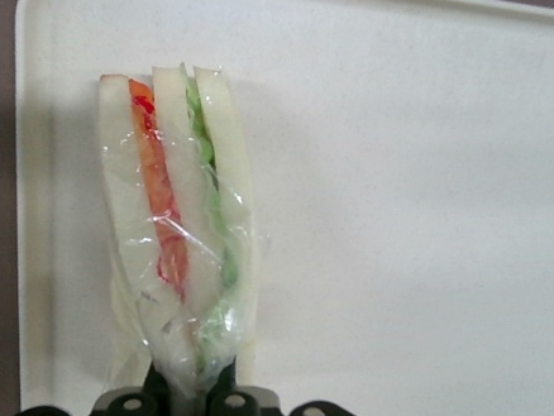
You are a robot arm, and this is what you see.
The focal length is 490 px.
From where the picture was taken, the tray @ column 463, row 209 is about 9.8 in away.
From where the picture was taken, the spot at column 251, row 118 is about 8.6 in away.
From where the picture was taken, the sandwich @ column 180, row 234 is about 5.8 in away.
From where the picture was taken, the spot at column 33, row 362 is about 9.0 in away.
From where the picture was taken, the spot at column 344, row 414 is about 4.4 in away.
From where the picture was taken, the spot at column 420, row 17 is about 8.7 in away.
